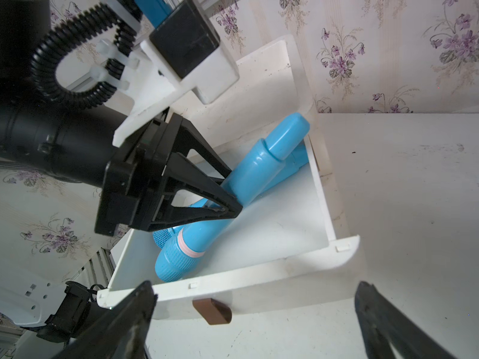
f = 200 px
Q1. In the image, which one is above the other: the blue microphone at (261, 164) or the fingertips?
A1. The blue microphone at (261, 164).

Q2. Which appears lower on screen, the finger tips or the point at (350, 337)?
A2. The point at (350, 337).

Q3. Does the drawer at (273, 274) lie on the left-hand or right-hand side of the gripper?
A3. right

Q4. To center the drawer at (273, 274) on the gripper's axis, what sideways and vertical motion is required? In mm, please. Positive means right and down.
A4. 15, 35

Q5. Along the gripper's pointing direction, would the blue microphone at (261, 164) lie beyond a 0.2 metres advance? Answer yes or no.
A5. No.

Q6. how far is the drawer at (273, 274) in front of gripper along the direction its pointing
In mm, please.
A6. 39

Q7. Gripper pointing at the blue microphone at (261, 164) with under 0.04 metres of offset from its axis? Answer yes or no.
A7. Yes.

